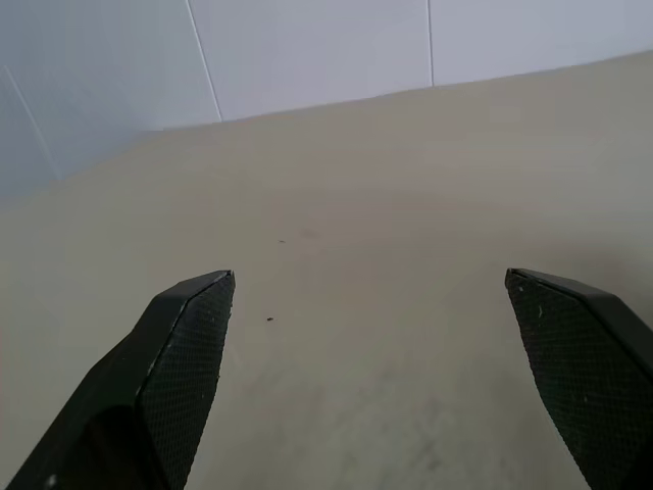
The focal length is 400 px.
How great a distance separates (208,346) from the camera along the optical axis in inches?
3.27

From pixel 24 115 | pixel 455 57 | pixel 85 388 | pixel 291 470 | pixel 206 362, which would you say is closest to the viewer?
pixel 85 388

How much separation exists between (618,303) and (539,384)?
2.7 cm

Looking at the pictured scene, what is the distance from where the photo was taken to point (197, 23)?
0.674m

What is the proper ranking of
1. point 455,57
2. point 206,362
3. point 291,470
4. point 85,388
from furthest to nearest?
1. point 455,57
2. point 291,470
3. point 206,362
4. point 85,388

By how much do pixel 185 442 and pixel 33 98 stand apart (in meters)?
0.966

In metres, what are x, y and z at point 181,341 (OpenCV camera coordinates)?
(-0.026, 0.017, 0.070)

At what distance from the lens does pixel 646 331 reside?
0.217 ft

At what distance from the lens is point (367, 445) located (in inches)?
5.02

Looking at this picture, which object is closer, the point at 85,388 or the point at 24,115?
the point at 85,388

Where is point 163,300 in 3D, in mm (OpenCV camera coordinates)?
(-31, 10, 76)

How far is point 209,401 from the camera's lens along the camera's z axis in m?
0.085

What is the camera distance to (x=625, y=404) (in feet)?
0.205

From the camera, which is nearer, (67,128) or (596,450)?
(596,450)

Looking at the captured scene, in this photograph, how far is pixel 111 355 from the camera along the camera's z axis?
0.213 feet

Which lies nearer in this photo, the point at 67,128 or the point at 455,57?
the point at 455,57

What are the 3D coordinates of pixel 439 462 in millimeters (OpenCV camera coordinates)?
(33, 64, 117)

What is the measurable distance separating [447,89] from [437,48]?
2.66 inches

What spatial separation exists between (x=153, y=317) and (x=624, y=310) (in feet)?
0.276

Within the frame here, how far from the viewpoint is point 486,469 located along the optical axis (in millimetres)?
110

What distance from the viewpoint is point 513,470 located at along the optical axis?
10.6 cm

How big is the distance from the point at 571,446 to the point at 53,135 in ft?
3.243

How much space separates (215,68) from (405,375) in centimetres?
70.3
